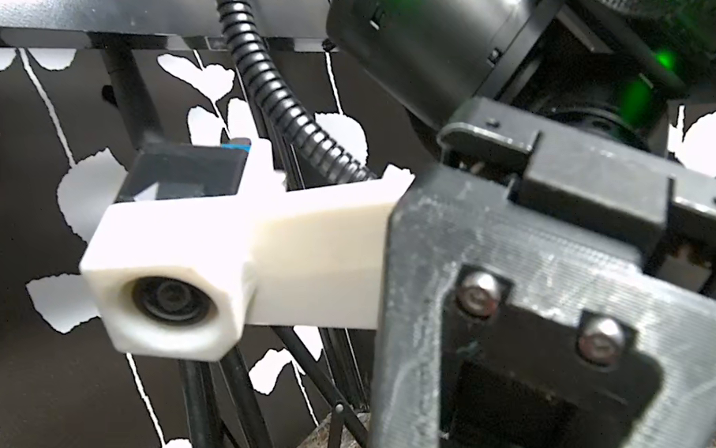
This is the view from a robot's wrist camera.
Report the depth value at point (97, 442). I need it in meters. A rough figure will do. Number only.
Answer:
0.55
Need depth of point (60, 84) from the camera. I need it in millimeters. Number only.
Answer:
596
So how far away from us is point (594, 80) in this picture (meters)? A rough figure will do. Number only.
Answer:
0.16
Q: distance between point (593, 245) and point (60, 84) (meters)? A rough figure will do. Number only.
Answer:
0.62
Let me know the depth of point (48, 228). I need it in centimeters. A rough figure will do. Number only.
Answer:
56
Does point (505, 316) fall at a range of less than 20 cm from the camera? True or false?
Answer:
True.
